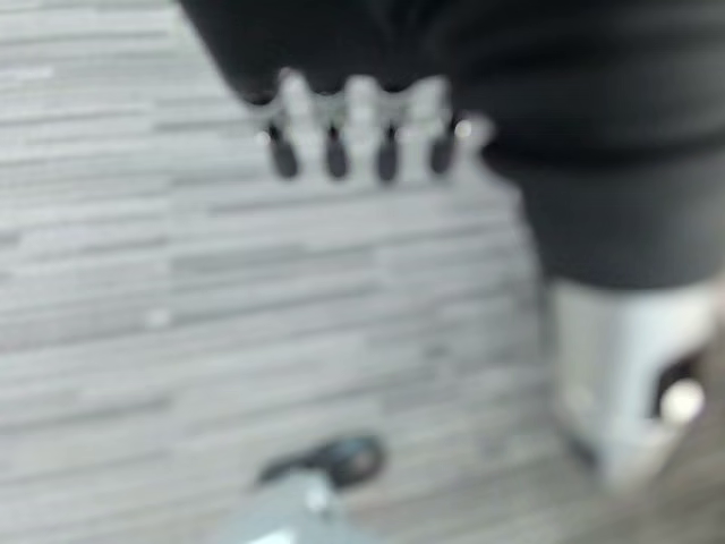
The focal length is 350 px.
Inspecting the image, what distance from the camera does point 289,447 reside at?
0.447 m

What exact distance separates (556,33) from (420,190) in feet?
1.838

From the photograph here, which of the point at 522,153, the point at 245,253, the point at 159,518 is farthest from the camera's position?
the point at 245,253

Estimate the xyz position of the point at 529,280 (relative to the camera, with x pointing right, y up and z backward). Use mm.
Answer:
(262, 19, -578)

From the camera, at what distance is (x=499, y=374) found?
0.514m

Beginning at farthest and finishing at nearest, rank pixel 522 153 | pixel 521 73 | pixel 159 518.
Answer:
pixel 159 518 > pixel 522 153 > pixel 521 73

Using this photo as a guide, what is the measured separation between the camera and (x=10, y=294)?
1.594 ft

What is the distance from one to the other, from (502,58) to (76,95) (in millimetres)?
853

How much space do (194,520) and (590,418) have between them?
17.76 inches

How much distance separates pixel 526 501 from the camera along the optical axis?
1.619 feet

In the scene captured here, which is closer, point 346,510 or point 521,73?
point 521,73

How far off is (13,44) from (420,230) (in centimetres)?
88.8

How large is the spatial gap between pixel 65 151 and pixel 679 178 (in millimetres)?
799

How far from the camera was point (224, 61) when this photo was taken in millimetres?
86

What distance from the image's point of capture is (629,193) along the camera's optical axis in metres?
0.098

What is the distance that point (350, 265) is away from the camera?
55.2 centimetres

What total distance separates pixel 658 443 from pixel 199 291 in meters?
0.519

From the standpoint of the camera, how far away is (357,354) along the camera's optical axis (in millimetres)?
499

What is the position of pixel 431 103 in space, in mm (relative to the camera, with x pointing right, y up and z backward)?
(125, 380, -714)

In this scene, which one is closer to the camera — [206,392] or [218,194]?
[206,392]

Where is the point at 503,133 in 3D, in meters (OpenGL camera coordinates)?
(0.041, 0.048, -0.107)

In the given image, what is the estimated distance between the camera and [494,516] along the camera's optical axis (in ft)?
1.578

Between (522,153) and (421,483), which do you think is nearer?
(522,153)
